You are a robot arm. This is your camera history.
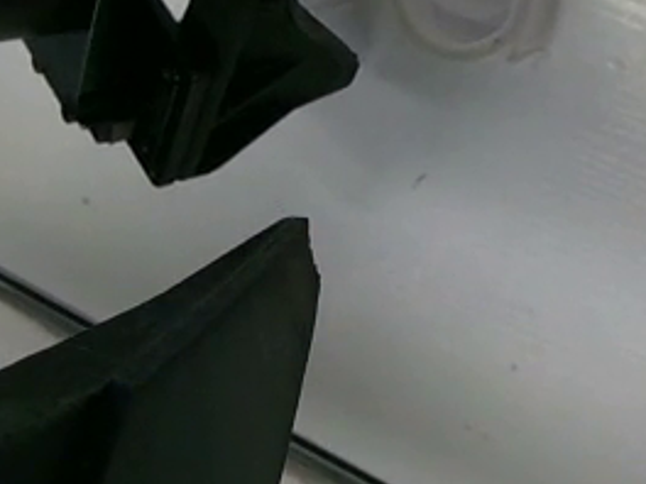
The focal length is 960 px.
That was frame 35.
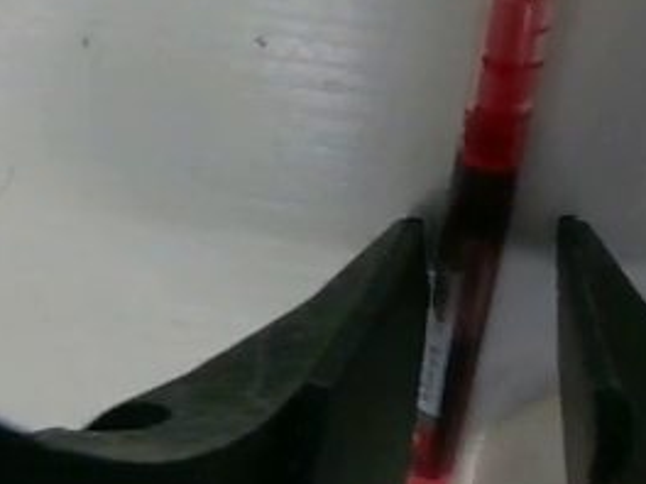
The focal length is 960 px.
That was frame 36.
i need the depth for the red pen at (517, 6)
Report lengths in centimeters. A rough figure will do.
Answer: 12
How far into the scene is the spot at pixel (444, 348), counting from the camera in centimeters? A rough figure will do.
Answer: 16
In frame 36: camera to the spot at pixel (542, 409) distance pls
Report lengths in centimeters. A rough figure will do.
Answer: 16
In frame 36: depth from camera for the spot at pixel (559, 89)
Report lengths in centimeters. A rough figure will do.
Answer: 13
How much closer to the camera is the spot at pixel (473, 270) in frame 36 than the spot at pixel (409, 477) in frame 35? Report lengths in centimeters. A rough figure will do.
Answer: 21
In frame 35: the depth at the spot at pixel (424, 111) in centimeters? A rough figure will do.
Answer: 34
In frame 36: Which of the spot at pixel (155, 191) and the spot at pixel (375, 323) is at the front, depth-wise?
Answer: spot at pixel (375, 323)
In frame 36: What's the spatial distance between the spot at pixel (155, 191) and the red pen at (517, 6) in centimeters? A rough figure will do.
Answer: 6
